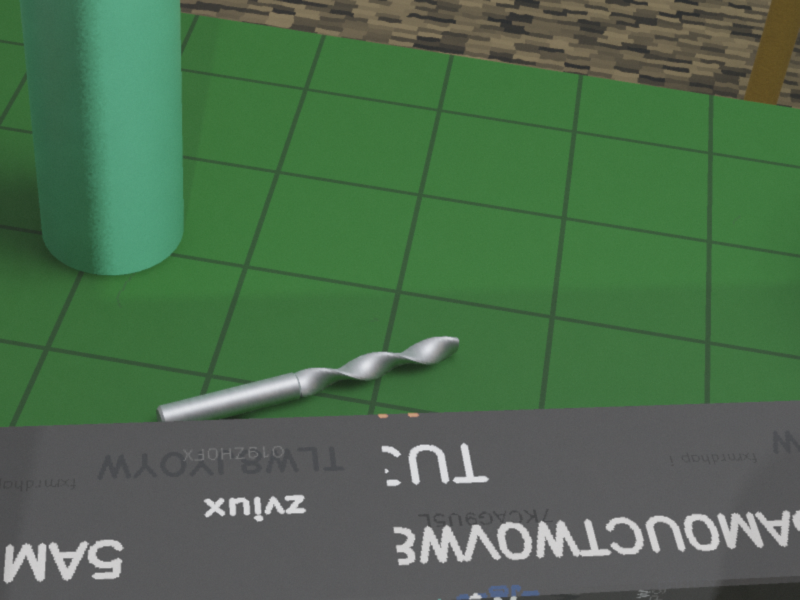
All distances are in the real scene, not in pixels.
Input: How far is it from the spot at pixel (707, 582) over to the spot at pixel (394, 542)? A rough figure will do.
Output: 6 centimeters
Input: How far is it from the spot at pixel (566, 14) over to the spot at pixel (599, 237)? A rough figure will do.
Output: 159 centimeters
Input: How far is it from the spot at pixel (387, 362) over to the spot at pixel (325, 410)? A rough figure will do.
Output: 2 centimeters
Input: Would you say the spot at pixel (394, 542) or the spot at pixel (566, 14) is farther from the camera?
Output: the spot at pixel (566, 14)
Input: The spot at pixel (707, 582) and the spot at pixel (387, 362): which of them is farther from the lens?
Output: the spot at pixel (387, 362)
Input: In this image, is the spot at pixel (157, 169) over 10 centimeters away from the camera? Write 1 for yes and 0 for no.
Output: 1
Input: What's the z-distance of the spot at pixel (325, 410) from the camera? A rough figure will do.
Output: 35 centimeters
